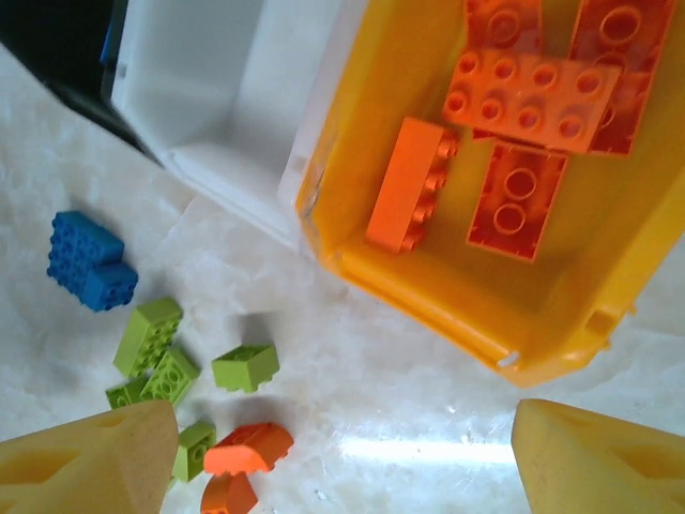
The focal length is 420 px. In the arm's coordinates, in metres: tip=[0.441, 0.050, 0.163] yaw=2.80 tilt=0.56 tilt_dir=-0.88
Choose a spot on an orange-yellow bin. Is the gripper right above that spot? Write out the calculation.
Orange-yellow bin: at (450, 300)
Going straight down, the gripper lands at: (465, 297)
Gap right in the picture ≈ -0.005 m
Gap up in the picture ≈ 0.000 m
Picture right, in the arm's axes = (cos(yaw), sin(yaw)) = (cos(2.80), sin(2.80)) = (-0.942, 0.335)
Picture up, in the arm's axes = (-sin(yaw), cos(yaw)) = (-0.335, -0.942)
Move = gap right · picture right + gap up · picture up = -0.005 · (-0.942, 0.335) + 0.000 · (-0.335, -0.942) = (0.005, -0.002) m
Target = tip + move = (0.441, 0.050) + (0.005, -0.002) = (0.446, 0.048) m
Distance to move = √(0.005² + (-0.002)²) = 0.005 m
Lined up (within 0.02 m)? 0.005 < 0.02, so yes
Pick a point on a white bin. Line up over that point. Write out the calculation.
White bin: at (203, 64)
Going straight down, the gripper lands at: (465, 297)
Gap right in the picture ≈ -0.147 m
Gap up in the picture ≈ 0.121 m
Picture right, in the arm's axes = (cos(yaw), sin(yaw)) = (cos(2.80), sin(2.80)) = (-0.942, 0.335)
Picture up, in the arm's axes = (-sin(yaw), cos(yaw)) = (-0.335, -0.942)
Move = gap right · picture right + gap up · picture up = -0.147 · (-0.942, 0.335) + 0.121 · (-0.335, -0.942) = (0.098, -0.163) m
Target = tip + move = (0.441, 0.050) + (0.098, -0.163) = (0.539, -0.113) m
Distance to move = √(0.098² + (-0.163)²) = 0.190 m
Lined up before the move (within 0.02 m)? 0.190 ≥ 0.02, so no
